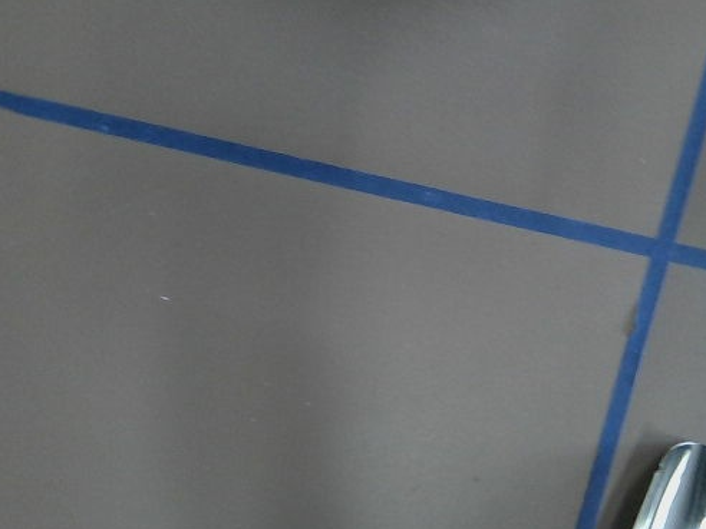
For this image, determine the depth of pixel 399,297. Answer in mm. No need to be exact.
around 339 mm

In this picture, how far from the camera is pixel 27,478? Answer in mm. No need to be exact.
around 354 mm

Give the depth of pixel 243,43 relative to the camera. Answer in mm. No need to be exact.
around 336 mm

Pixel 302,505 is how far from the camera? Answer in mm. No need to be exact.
around 347 mm

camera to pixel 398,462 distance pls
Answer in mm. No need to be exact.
around 343 mm

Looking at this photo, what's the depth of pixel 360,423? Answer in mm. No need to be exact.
around 343 mm

